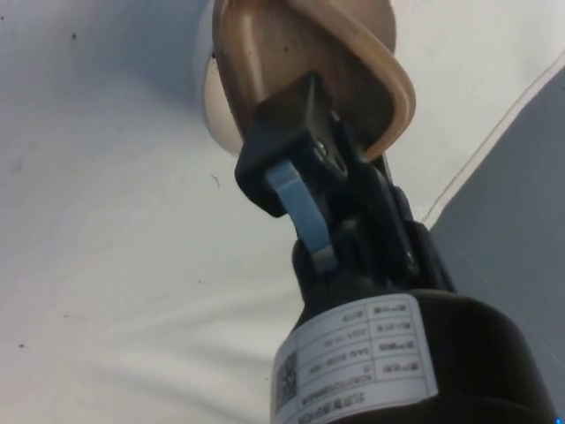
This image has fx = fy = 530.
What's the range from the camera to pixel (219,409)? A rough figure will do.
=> Around 27in.
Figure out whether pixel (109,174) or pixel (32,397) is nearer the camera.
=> Going with pixel (109,174).
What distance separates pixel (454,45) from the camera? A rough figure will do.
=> Close to 16in.
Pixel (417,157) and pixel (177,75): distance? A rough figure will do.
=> I'd say 10in.
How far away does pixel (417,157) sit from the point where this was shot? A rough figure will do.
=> 19in from the camera.
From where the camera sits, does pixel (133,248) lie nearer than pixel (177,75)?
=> no
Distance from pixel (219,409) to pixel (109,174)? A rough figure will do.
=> Somewhere around 17in.
